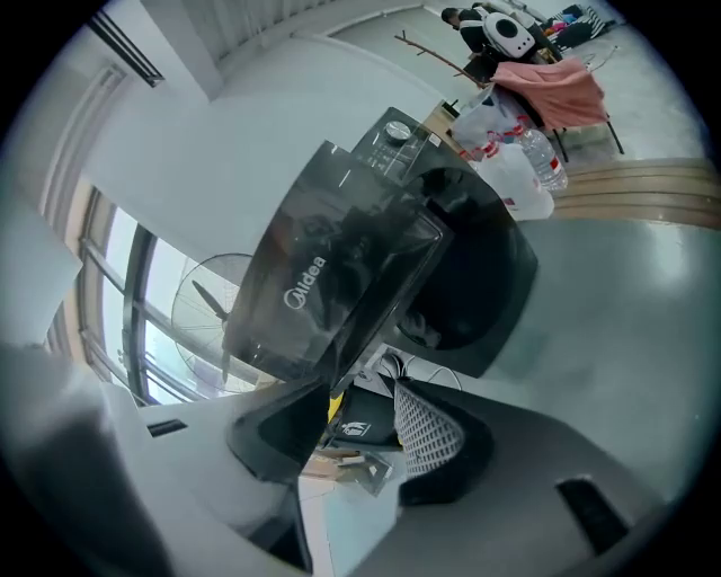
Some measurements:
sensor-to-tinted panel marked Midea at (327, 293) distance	130 millimeters.
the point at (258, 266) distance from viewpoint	114 millimeters.
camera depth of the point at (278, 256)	114 millimeters.
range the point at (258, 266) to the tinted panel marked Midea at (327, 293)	56 millimeters.
